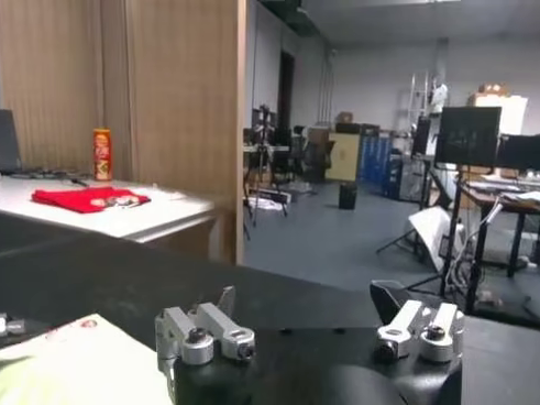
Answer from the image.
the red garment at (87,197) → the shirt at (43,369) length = 81.1 cm.
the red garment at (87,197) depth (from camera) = 107.8 cm.
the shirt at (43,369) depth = 35.1 cm.
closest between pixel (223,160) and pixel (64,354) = Pixel (64,354).
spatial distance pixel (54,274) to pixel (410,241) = 360.5 cm.
